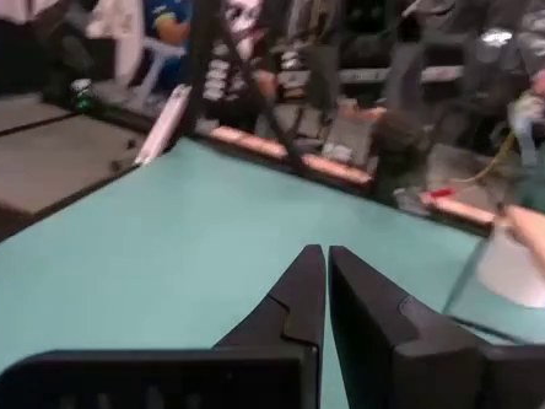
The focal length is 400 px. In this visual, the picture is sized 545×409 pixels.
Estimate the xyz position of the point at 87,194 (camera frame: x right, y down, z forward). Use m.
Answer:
(-0.222, -0.012, 0.495)

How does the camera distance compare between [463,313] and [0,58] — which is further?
[0,58]

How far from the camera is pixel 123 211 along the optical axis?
48.0cm

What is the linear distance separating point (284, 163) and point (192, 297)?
380 mm

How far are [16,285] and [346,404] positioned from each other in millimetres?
288

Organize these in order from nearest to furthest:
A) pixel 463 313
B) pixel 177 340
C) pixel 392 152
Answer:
pixel 177 340, pixel 463 313, pixel 392 152

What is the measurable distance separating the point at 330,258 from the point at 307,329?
34 mm

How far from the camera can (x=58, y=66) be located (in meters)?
0.734

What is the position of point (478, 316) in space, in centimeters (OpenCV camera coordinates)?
(24.1, 13.1, 45.3)

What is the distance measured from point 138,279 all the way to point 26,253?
0.103 metres

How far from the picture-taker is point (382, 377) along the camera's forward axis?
2.55 inches

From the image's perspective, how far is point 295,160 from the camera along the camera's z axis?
2.231 feet

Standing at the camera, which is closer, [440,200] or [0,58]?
[440,200]

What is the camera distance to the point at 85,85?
0.747 m

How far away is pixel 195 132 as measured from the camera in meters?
0.719

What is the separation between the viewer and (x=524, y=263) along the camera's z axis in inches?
18.68

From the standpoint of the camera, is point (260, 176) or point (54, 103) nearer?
point (260, 176)

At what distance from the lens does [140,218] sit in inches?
18.80

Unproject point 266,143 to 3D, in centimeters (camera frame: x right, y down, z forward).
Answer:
(-0.9, -11.5, 74.6)

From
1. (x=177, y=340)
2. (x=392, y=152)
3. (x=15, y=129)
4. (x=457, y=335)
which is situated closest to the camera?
(x=457, y=335)

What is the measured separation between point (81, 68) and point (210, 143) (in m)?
0.272

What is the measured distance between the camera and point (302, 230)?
21.19 inches

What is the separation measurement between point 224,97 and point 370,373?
667mm
